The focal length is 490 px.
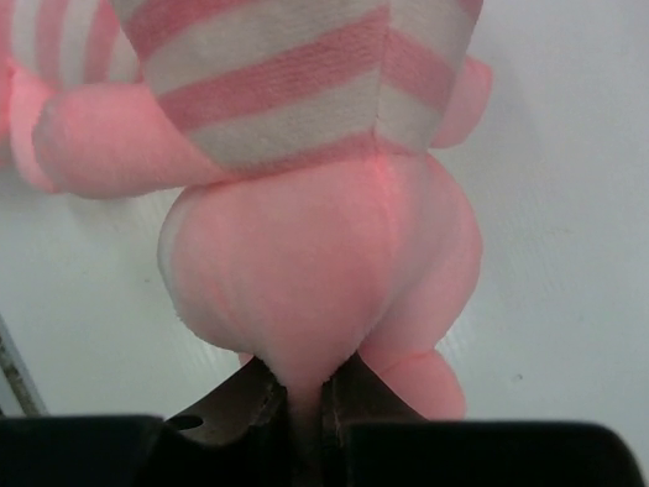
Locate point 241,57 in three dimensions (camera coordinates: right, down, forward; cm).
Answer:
(-1.5, -3.5, 9.3)

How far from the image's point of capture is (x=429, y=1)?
92 mm

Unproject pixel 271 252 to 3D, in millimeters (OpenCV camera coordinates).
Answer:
(-11, 2, 99)

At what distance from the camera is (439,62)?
9.9 centimetres

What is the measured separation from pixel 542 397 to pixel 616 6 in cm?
20.3

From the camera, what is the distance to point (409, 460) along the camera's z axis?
3.1 centimetres

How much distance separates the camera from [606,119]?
24.8 cm

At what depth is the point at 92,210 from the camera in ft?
0.811

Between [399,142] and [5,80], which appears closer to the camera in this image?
[399,142]

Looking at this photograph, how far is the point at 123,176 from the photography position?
0.110 meters

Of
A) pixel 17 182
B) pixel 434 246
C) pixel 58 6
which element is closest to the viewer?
pixel 434 246

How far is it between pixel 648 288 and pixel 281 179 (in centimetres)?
23.9

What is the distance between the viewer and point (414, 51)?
0.308ft

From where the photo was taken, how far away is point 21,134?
0.637 feet

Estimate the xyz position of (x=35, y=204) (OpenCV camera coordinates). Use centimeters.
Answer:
(-14.5, -1.9, 24.7)

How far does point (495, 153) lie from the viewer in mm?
248

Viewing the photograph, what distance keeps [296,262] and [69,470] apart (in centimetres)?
6.8

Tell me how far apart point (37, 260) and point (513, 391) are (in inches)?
10.12

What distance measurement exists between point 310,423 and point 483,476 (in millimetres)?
44

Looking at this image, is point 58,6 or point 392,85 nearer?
point 392,85

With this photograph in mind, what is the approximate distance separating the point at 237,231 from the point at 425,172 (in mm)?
44

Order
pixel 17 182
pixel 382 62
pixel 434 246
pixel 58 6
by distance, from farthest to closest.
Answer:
1. pixel 17 182
2. pixel 58 6
3. pixel 434 246
4. pixel 382 62

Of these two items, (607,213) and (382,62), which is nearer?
(382,62)
